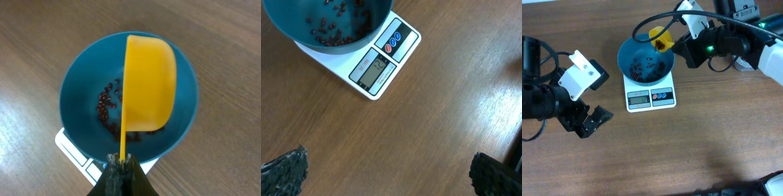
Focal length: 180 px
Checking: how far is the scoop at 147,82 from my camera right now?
Approximately 107 mm.
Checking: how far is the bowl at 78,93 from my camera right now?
Approximately 252 mm.
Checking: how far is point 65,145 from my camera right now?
Approximately 292 mm.
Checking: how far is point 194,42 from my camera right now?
Approximately 330 mm.
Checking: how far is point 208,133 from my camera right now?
Approximately 277 mm.
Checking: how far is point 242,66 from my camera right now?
Approximately 302 mm.
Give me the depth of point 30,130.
Approximately 329 mm.
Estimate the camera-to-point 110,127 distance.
Approximately 266 mm.
